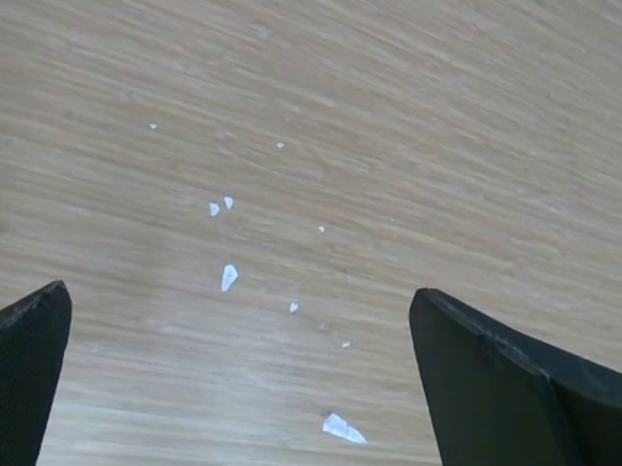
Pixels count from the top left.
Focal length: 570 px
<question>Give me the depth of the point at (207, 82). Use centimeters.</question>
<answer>approx. 34.1cm</answer>
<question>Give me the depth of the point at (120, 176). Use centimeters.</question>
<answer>approx. 31.1cm</answer>
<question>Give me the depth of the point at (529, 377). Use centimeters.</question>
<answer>approx. 9.3cm</answer>
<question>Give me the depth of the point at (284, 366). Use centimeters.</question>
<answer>approx. 35.2cm</answer>
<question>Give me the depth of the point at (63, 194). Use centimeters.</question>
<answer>approx. 29.5cm</answer>
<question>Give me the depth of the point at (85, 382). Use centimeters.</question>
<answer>approx. 29.4cm</answer>
